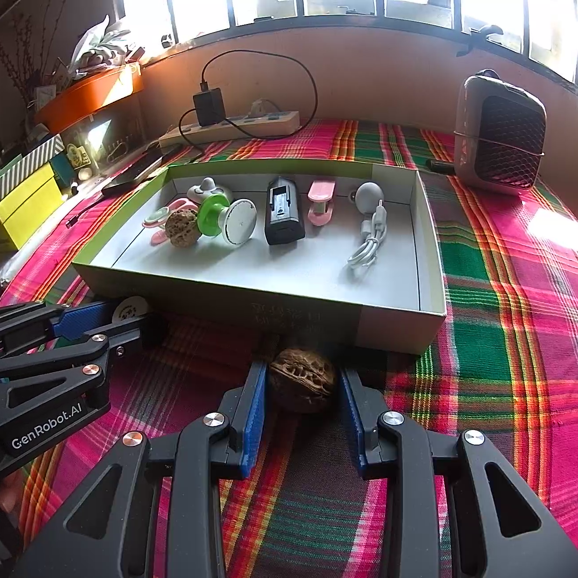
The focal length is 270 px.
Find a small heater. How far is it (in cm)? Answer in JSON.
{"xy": [500, 131], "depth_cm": 17.8}
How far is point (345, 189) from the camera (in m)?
0.218
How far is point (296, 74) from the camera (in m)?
0.378
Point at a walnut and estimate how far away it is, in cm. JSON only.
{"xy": [302, 378], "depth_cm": 10.5}
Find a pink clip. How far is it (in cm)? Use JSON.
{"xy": [319, 195], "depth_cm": 18.5}
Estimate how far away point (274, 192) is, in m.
0.197
